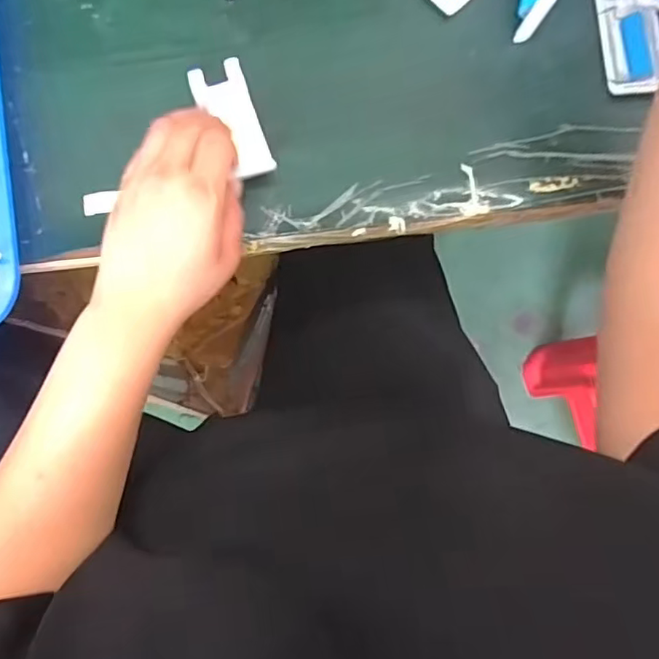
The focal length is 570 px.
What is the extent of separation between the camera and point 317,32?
0.472 m

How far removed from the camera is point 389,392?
0.514 meters

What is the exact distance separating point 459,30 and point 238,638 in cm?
46.3

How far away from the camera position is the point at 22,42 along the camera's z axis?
0.427 m

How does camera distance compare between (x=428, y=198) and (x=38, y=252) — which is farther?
(x=428, y=198)

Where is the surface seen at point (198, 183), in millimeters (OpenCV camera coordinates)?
(-84, -91, 349)

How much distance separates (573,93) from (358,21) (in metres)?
0.171

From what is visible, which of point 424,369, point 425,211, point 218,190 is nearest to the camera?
point 218,190

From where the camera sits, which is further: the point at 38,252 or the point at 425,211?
the point at 425,211

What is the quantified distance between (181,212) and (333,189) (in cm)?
15.2

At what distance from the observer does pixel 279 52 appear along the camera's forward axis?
45.9 cm

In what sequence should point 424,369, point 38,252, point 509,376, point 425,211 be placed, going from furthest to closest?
point 509,376, point 424,369, point 425,211, point 38,252

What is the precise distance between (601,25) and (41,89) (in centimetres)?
43.2

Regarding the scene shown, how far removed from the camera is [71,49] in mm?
439

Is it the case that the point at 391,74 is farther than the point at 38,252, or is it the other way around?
the point at 391,74

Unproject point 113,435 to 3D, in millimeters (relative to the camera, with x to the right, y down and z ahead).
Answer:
(-145, 71, 353)

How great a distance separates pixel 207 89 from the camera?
0.439 meters

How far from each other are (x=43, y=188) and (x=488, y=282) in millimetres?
942

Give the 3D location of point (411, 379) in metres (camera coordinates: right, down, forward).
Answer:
(0.064, 0.045, 0.523)

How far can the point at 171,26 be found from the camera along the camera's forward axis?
1.507 feet

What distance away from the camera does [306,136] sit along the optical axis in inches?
18.19

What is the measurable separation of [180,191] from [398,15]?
25.9cm

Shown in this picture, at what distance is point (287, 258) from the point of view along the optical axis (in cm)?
64.6
